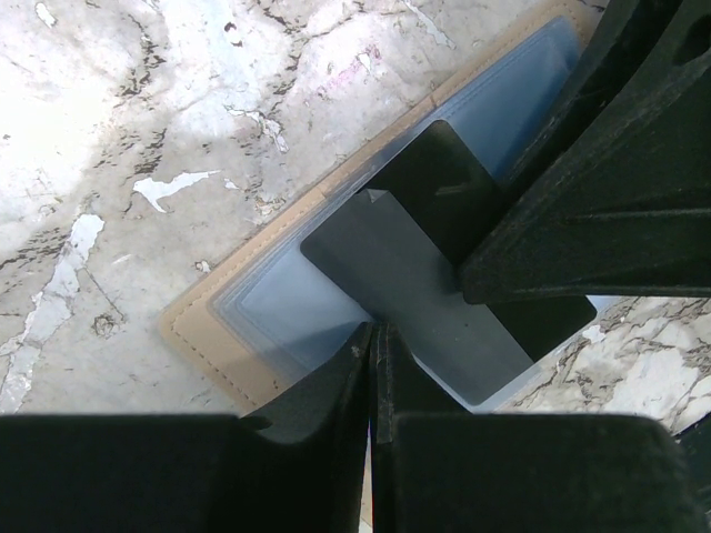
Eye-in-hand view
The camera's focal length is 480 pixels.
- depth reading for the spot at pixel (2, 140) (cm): 12
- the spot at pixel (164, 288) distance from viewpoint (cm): 14
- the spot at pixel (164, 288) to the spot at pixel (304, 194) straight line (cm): 5
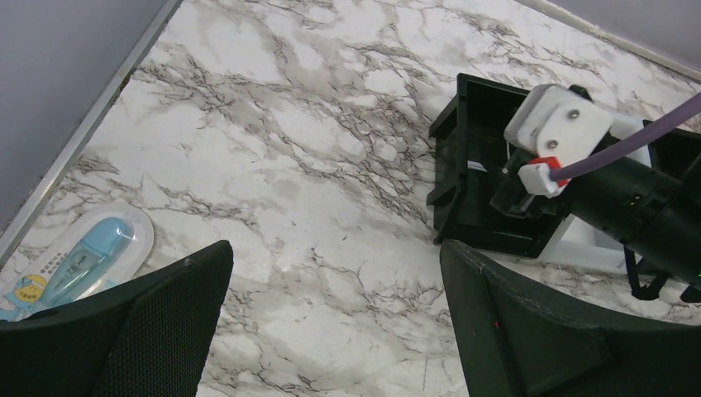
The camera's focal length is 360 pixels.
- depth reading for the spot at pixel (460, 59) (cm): 50
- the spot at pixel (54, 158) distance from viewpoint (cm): 35
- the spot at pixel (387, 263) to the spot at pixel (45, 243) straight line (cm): 32
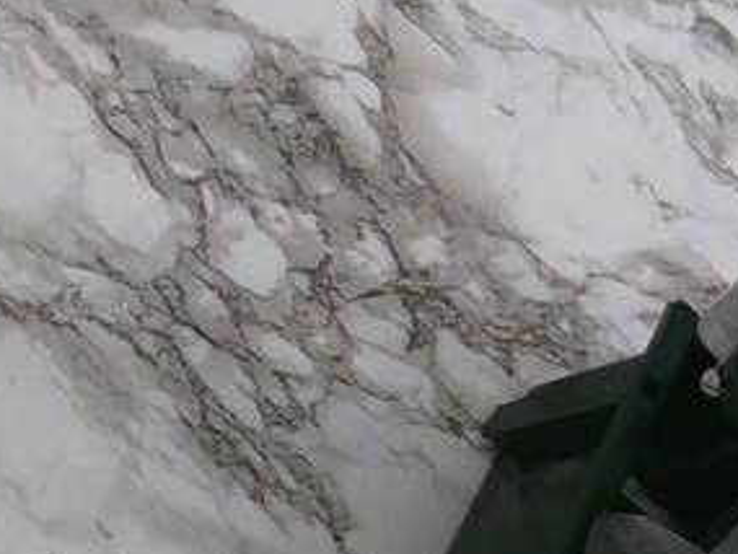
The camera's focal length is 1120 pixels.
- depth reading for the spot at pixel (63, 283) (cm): 33
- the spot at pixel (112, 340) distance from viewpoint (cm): 33
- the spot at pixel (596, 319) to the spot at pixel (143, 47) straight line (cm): 20
